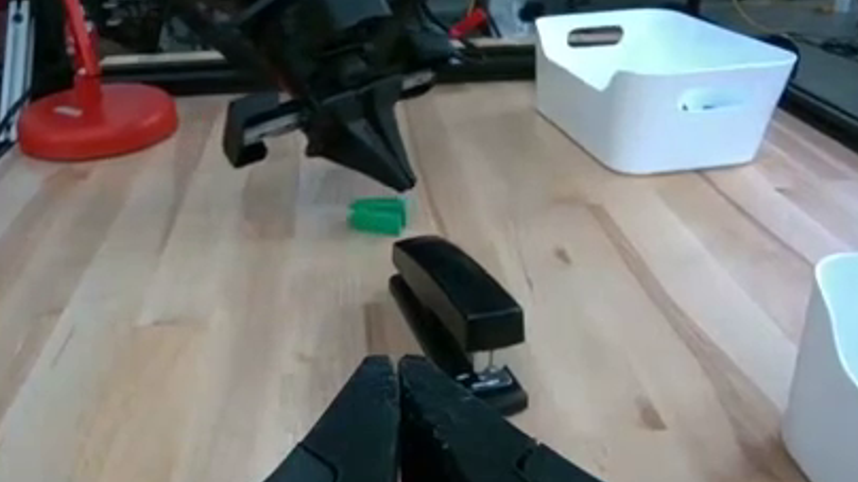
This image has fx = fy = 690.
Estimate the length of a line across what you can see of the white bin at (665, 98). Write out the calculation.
Actual size ≈ 19.0 cm
Opposite edges: (538, 91), (782, 91)
Size in the image = 782 − 538 = 244 px
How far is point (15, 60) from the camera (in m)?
0.673
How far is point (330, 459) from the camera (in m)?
0.071
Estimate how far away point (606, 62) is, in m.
0.645
